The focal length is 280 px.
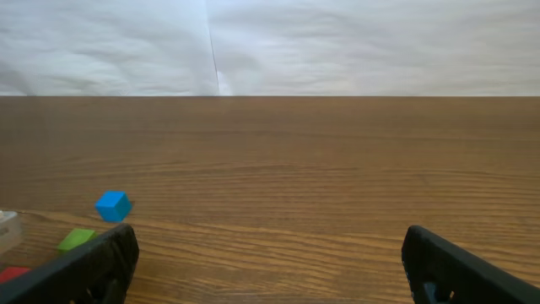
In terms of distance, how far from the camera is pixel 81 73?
68.2 centimetres

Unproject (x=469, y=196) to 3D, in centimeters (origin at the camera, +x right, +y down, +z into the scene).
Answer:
(25.0, 5.1, 34.2)

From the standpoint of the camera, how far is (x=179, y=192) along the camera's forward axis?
383mm

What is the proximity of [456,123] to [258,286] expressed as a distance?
1.479 ft

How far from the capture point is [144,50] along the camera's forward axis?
2.039ft

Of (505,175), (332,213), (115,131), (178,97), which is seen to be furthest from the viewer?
(178,97)

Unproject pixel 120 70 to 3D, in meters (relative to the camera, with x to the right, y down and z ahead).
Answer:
(-0.357, -0.203, 0.661)

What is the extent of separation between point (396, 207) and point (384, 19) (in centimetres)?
37.1

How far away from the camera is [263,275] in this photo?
0.889 feet

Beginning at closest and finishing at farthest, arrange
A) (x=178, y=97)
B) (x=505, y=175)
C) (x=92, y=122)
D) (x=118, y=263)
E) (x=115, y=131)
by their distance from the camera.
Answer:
1. (x=118, y=263)
2. (x=505, y=175)
3. (x=115, y=131)
4. (x=92, y=122)
5. (x=178, y=97)

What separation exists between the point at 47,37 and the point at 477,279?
2.828 ft

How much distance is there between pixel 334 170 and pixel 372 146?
0.091 meters

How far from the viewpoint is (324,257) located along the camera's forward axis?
0.931 ft

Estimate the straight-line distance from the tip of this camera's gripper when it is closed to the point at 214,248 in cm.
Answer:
22.3

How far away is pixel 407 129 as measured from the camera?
48.3 cm

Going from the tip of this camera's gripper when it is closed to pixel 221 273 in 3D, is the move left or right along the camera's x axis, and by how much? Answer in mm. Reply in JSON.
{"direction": "left", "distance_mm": 48}

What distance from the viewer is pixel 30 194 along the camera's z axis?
15.68 inches

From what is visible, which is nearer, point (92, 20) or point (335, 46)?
point (335, 46)

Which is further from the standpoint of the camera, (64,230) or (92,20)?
(92,20)

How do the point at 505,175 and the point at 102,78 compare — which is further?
the point at 102,78

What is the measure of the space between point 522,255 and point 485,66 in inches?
16.53

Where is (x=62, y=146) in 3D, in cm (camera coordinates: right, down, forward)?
(-38.2, -1.6, 50.8)

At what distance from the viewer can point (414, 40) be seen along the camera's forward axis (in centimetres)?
53.0

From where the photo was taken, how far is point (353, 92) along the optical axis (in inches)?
23.88

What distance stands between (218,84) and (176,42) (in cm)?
12.4

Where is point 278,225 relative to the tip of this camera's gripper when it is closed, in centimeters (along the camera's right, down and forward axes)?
(1.1, 5.2, 22.5)

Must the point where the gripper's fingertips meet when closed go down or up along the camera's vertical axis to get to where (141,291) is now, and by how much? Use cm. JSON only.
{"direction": "down", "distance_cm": 10.1}
